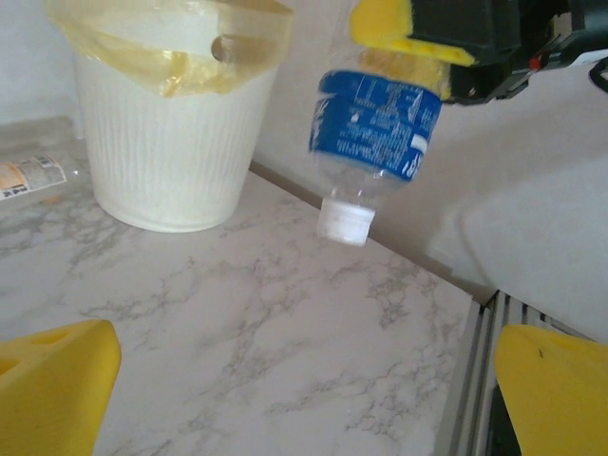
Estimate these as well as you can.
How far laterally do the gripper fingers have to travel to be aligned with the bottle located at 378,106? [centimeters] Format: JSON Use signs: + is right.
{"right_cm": 3.5}
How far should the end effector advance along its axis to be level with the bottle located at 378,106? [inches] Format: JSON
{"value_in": 4.9}
